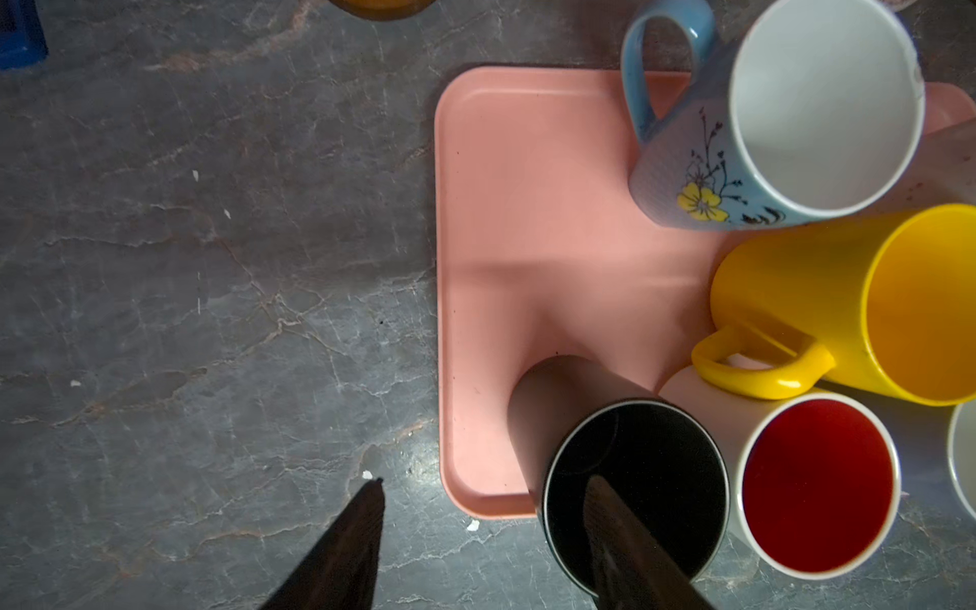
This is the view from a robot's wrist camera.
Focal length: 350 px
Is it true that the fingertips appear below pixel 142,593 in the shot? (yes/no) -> No
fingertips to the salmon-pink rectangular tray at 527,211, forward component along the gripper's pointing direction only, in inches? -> 6.7 inches
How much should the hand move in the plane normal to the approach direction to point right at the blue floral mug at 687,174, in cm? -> Right: 9.6 centimetres, up: 6.6 centimetres
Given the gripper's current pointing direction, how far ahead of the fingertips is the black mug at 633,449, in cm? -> 9.1 centimetres
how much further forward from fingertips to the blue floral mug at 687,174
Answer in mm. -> 105 millimetres
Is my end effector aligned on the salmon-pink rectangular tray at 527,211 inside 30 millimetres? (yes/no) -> No
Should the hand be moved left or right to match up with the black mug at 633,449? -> Right
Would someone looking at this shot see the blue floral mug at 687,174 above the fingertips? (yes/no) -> Yes
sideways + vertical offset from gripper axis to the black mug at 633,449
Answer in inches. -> Right: 3.7 inches, down: 3.3 inches
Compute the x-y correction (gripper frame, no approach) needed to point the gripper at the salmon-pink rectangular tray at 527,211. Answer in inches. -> Right: 1.2 inches, up: 1.4 inches
